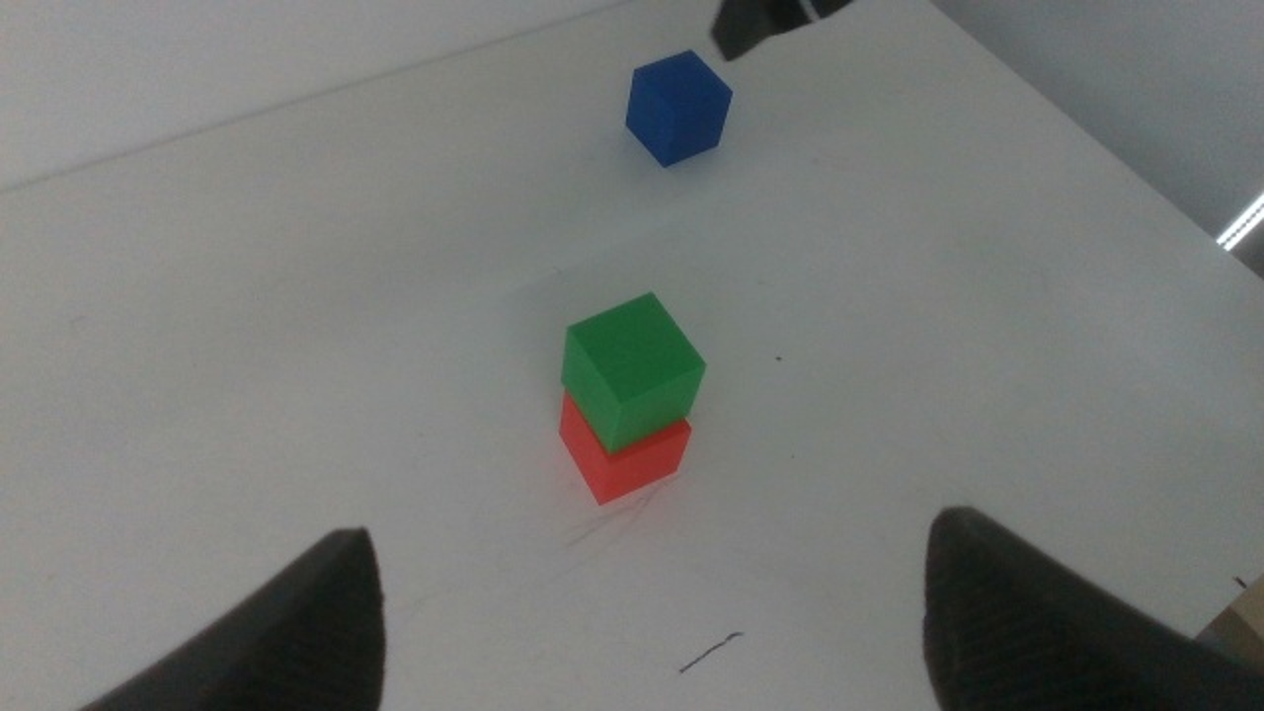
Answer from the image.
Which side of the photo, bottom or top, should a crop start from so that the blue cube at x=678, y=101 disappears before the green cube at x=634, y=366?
top

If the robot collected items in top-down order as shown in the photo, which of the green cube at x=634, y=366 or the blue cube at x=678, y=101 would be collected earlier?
the blue cube

